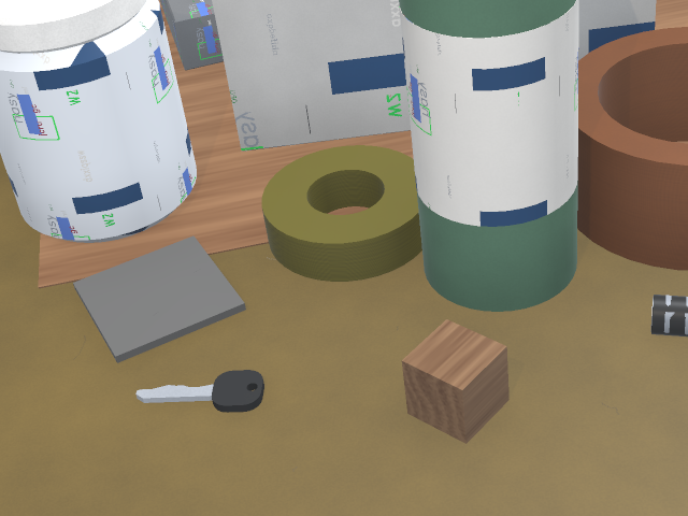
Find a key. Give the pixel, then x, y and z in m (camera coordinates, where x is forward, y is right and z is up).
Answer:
(220, 392), at (0.435, -0.044, -0.048)

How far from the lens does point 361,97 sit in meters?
0.550

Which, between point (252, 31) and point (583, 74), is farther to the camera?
point (252, 31)

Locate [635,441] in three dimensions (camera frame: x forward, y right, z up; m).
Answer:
(0.399, 0.096, -0.060)

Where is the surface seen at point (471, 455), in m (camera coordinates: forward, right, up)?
(0.403, 0.042, -0.065)

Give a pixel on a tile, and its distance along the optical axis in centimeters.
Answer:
[157, 298], 48.1 centimeters

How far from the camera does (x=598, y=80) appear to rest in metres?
0.487

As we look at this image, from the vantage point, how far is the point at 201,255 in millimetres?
500

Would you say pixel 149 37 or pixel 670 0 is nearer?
pixel 149 37

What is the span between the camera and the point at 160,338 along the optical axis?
18.17 inches

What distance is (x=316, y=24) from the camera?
0.527 metres

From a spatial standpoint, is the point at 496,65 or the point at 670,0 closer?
the point at 496,65

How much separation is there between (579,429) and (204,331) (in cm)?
14.9

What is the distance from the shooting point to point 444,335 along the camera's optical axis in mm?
413

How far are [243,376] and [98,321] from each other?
0.230 feet

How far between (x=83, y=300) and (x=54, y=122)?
0.234ft

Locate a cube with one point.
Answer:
(456, 381)

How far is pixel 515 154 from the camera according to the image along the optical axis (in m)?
0.415

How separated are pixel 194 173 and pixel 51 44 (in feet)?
0.324

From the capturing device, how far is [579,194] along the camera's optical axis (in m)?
0.478
